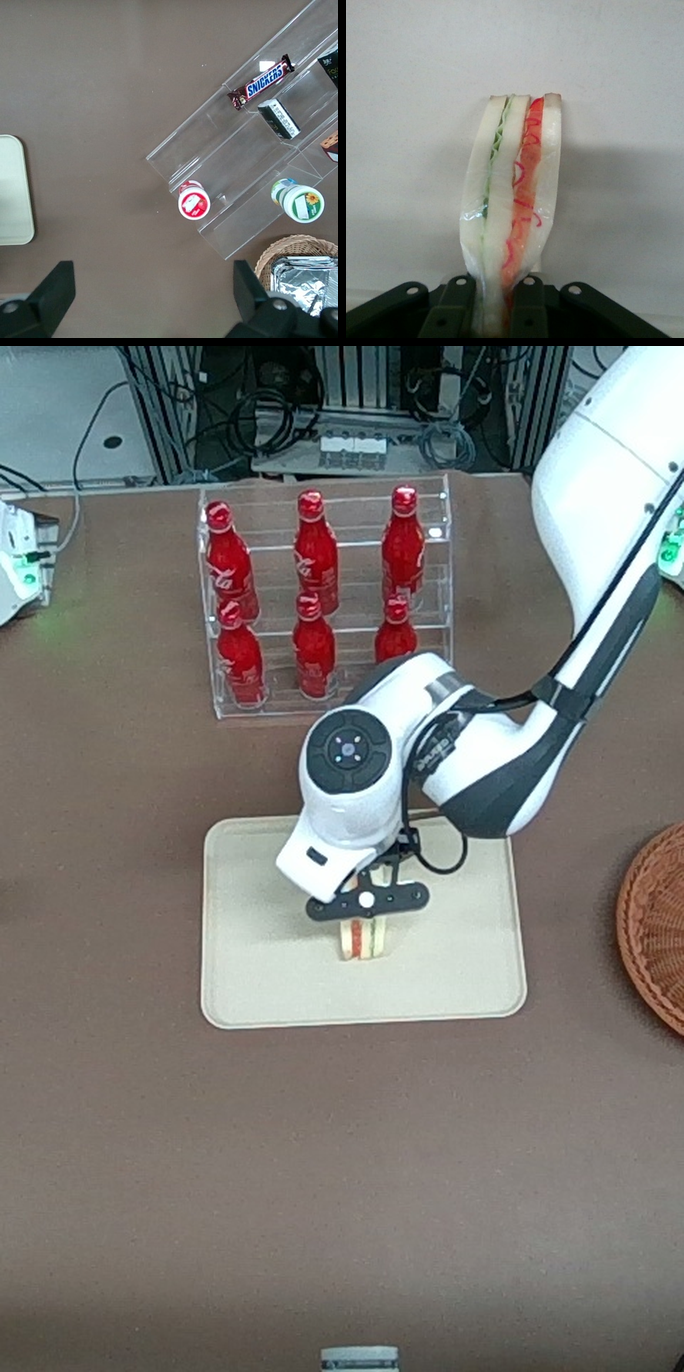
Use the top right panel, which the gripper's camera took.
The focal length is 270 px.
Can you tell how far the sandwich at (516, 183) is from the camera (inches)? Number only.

5.4

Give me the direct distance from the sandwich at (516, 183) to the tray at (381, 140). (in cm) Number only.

12.0

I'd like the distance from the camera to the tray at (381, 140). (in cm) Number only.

20.2

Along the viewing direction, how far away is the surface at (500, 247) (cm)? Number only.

12.2

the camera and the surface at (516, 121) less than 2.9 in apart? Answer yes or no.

No.

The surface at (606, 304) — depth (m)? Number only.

0.099

